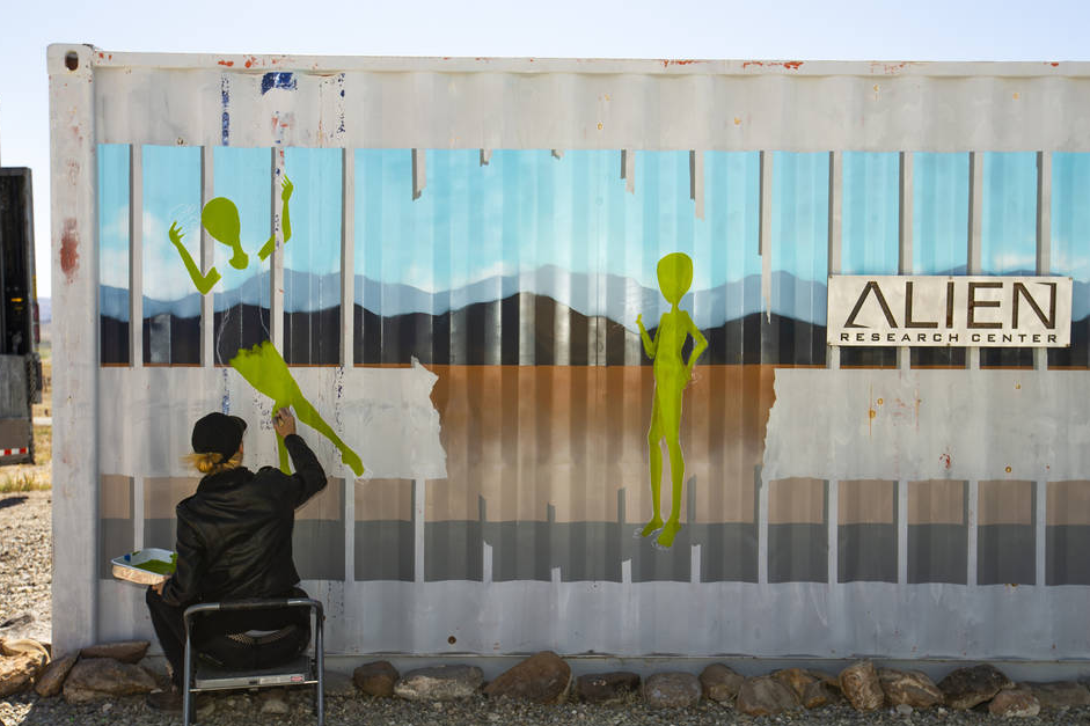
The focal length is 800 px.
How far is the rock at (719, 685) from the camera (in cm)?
421.9
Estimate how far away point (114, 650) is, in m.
4.29
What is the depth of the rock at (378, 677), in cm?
423.8
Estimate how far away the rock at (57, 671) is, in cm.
415.2
